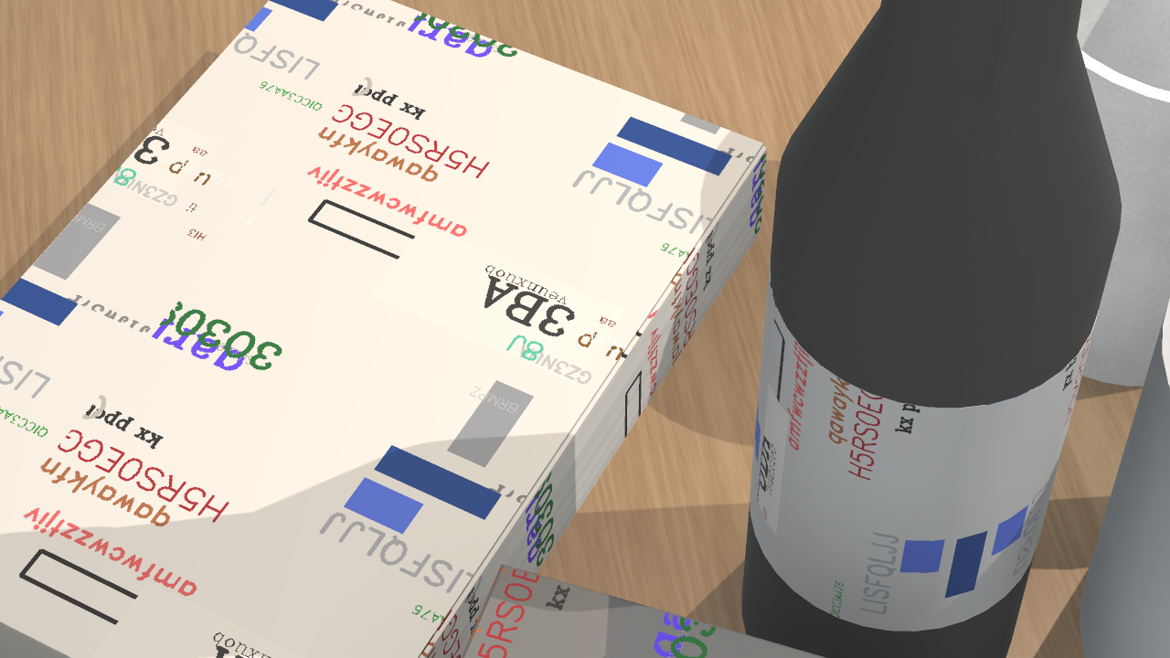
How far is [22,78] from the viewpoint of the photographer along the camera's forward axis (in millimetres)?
621

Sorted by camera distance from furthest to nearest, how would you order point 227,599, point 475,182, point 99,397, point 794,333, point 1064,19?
point 475,182 > point 99,397 > point 227,599 > point 794,333 > point 1064,19

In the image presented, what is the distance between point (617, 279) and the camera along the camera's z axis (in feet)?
1.756

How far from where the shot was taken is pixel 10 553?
0.490 metres

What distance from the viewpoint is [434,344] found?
524 mm

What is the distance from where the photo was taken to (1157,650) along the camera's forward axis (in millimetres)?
471

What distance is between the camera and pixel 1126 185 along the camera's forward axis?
491 millimetres

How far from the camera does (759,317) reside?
568 millimetres

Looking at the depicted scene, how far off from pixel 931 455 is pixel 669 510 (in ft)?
0.405

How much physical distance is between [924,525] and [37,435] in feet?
0.646

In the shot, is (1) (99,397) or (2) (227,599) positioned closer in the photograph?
(2) (227,599)

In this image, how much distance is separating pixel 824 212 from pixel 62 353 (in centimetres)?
20.5

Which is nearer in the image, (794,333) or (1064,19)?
(1064,19)

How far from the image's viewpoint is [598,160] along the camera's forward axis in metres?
0.558

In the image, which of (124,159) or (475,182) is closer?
(475,182)

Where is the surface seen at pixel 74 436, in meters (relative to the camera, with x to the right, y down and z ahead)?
(-0.111, 0.023, 0.509)

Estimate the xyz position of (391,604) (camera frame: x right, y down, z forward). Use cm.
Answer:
(-4.0, 5.7, 48.1)

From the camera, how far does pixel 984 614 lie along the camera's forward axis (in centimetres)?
47.1

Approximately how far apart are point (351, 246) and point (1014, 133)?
0.210 meters

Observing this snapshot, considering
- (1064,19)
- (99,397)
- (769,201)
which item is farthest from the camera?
(769,201)

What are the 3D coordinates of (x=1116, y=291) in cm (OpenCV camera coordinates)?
(11.9, -0.9, 52.3)

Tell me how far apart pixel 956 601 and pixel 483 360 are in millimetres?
122

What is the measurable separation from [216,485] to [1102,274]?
0.199m
